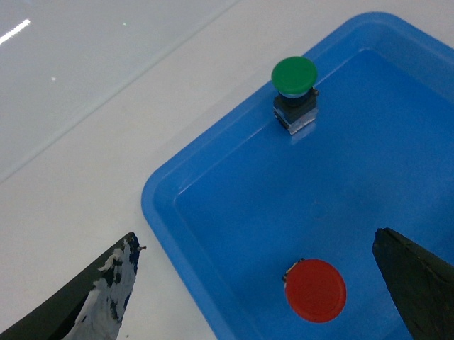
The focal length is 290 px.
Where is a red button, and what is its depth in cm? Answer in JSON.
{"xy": [316, 290], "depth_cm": 18.1}
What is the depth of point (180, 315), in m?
0.266
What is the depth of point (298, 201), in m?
0.276
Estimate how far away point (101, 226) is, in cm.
31.6
